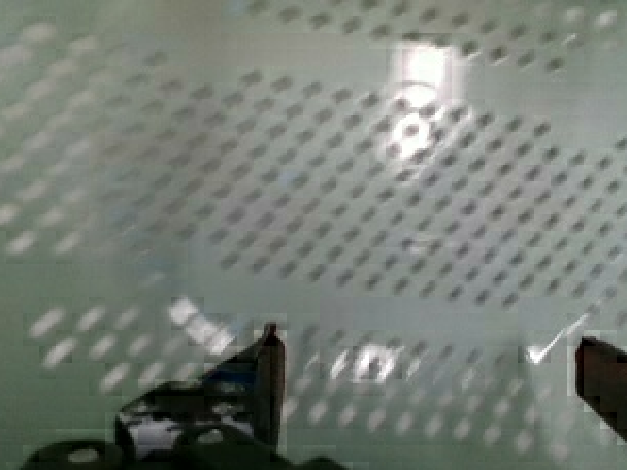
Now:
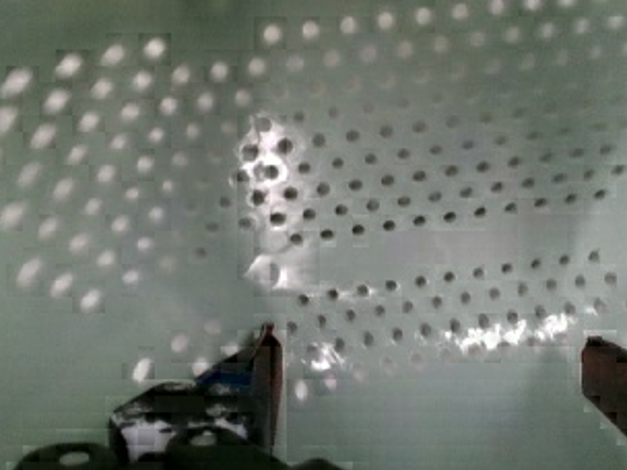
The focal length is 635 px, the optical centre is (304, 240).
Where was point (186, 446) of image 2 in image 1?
on the gripper
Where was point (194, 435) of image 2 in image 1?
on the gripper
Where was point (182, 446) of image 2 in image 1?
on the gripper
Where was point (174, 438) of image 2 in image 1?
on the gripper
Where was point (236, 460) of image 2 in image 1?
on the gripper
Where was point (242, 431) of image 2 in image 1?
on the gripper
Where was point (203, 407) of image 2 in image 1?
on the gripper
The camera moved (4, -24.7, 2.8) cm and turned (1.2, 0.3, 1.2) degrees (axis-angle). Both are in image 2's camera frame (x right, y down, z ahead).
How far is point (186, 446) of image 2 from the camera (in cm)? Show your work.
Match in image 1: it moves with the camera, so can't triangulate
Depth by eye: about 10.1 cm
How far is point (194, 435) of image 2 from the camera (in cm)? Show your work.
Match in image 1: it moves with the camera, so can't triangulate
Depth by eye: about 10.4 cm
